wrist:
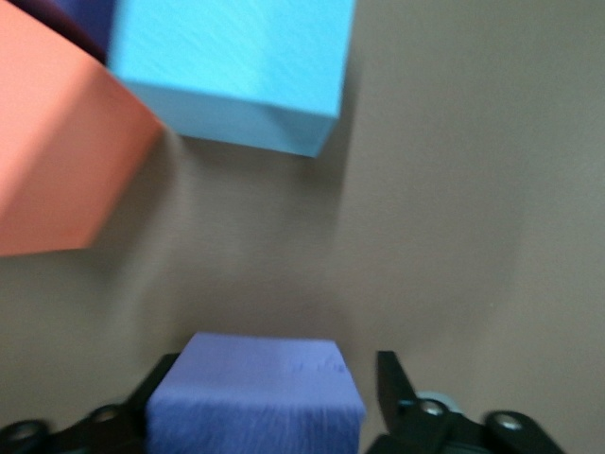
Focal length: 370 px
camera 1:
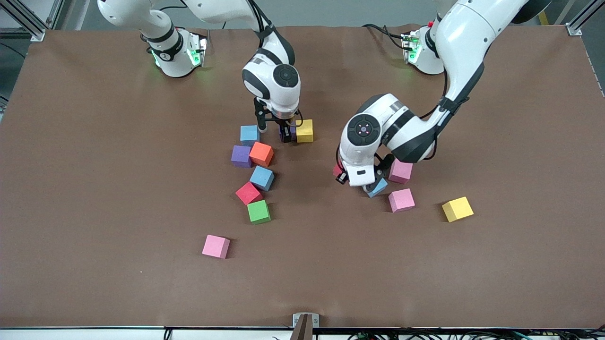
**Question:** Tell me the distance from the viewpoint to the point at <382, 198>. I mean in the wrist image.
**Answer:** 15.8 cm.

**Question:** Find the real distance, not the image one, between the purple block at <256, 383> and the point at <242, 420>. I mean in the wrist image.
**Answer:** 1.3 cm.

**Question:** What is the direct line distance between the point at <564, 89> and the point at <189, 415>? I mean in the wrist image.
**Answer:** 19.8 cm.

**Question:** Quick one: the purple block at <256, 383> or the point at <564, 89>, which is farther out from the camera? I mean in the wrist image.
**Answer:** The point at <564, 89>.

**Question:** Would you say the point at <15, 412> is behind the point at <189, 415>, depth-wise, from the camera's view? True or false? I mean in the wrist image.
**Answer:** True.

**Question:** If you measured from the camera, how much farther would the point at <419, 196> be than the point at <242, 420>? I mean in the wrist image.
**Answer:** 6.1 cm.

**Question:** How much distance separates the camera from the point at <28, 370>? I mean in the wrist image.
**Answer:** 14.7 cm.

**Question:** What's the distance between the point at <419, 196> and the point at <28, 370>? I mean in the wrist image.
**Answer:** 17.7 cm.

